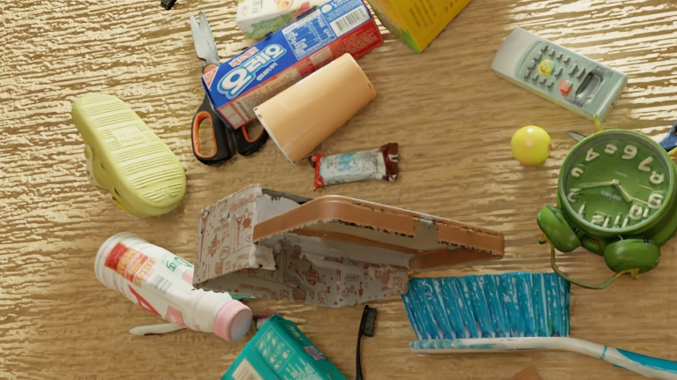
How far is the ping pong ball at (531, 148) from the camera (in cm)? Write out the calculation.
Edge pixels: (510, 146), (552, 146)
Physical size across the line of sight ≈ 4.2 cm
Size in the image = 552 − 510 = 42 px
Focal length ≈ 810 px
Distance from the camera = focal length × physical size / size in the image = 810 × 4.2 / 42 = 81.0 cm
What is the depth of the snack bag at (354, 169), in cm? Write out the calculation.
Edge pixels: (314, 172), (399, 160)
Physical size across the line of sight ≈ 9.3 cm
Size in the image = √((399 − 314)² + (172 − 160)²) = 86 px
Distance from the camera = focal length × physical size / size in the image = 810 × 9.3 / 86 = 87.6 cm
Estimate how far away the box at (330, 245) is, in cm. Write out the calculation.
Edge pixels: (200, 214), (503, 255)
Physical size across the line of sight ≈ 27.2 cm
Size in the image = √((503 − 200)² + (255 − 214)²) = 306 px
Distance from the camera = focal length × physical size / size in the image = 810 × 27.2 / 306 = 72.0 cm
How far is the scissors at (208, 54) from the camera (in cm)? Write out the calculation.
Edge pixels: (189, 17), (259, 150)
Physical size across the line of sight ≈ 18.4 cm
Size in the image = √((259 − 189)² + (150 − 17)²) = 150 px
Distance from the camera = focal length × physical size / size in the image = 810 × 18.4 / 150 = 99.4 cm
